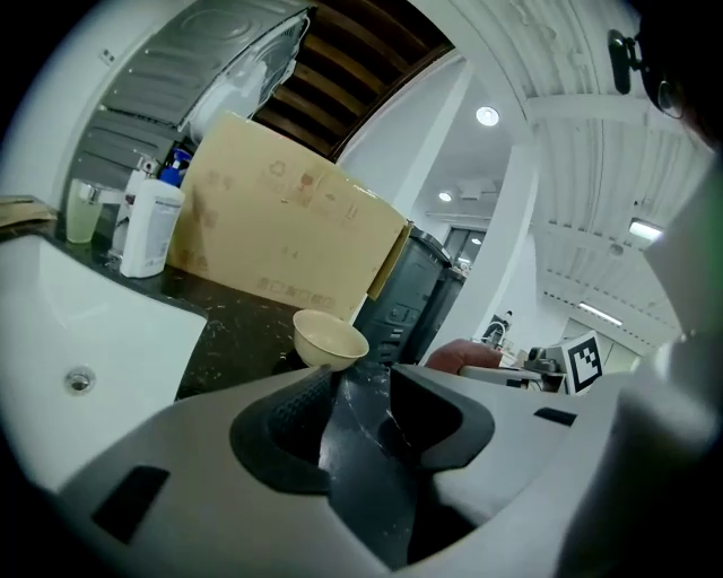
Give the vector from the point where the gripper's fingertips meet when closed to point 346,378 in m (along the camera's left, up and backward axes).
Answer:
(0.032, -0.083, -0.122)

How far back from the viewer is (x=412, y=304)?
43.07 inches

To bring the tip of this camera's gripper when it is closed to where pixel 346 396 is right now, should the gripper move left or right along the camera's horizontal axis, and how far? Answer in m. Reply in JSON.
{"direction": "left", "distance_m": 0.029}

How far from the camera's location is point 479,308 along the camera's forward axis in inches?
40.50

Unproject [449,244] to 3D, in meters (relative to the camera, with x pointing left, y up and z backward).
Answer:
(-3.464, 1.681, -6.298)

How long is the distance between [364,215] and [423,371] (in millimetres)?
384

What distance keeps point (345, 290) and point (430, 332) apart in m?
1.251

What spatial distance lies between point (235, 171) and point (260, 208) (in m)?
0.089

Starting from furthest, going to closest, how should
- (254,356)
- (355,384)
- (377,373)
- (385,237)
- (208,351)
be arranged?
(385,237)
(377,373)
(355,384)
(254,356)
(208,351)

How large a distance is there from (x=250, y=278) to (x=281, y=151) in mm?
272

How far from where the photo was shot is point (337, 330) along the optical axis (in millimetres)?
284

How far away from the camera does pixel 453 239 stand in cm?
621.2

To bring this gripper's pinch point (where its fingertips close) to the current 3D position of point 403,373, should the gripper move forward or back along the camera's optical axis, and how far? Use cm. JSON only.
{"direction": "back", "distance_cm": 2.0}

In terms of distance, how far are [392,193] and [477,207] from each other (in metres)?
6.396

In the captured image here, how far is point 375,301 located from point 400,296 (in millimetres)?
157

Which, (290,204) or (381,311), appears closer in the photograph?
(290,204)

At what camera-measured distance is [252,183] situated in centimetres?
26.5

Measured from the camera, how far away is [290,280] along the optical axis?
1.275 ft

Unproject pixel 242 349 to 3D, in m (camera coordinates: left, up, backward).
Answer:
(0.150, -0.079, -0.181)

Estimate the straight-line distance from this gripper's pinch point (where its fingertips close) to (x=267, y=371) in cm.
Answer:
14.1

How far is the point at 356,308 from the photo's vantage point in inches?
20.73

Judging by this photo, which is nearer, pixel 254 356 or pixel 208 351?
pixel 208 351

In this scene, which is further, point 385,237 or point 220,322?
point 385,237

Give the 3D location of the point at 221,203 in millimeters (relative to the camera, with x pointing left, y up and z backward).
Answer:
(269, 159, -253)

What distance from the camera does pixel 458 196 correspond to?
555.7 cm

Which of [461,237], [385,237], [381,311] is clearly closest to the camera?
[385,237]

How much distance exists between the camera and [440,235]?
6.595 metres
